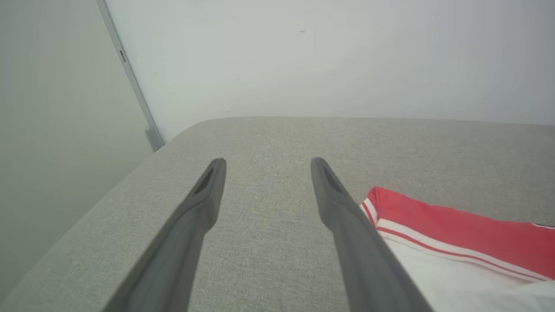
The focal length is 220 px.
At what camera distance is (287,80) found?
628 mm

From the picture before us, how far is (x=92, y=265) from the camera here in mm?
233

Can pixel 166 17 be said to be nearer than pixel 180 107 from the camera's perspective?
Yes

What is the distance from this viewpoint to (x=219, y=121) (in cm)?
51.7

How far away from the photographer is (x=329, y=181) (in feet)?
0.290

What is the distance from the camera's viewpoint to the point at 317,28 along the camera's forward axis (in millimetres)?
532

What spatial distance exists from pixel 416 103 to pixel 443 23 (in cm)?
19.5

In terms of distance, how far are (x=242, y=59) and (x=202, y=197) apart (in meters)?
0.627

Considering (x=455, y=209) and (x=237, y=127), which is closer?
(x=455, y=209)

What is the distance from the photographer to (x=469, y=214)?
0.694 ft

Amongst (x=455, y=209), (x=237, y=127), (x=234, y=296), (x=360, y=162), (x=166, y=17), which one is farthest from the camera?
(x=166, y=17)

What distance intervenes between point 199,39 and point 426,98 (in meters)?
0.669

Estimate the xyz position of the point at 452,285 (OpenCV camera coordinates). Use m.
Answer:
(0.145, 0.108, 0.172)

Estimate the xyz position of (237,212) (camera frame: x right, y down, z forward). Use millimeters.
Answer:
(-48, 68, 261)

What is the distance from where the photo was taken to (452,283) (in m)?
0.172

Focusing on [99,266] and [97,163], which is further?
[97,163]

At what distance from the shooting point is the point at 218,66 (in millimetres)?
656

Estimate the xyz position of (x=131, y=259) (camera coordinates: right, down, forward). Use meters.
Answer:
(-0.160, 0.114, 0.231)

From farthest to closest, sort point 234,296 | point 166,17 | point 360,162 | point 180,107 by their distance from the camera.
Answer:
1. point 180,107
2. point 166,17
3. point 360,162
4. point 234,296

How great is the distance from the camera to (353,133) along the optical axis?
385mm

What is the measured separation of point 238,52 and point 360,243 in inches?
25.95

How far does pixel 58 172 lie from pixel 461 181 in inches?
34.43

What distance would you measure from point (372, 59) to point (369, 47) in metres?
0.033
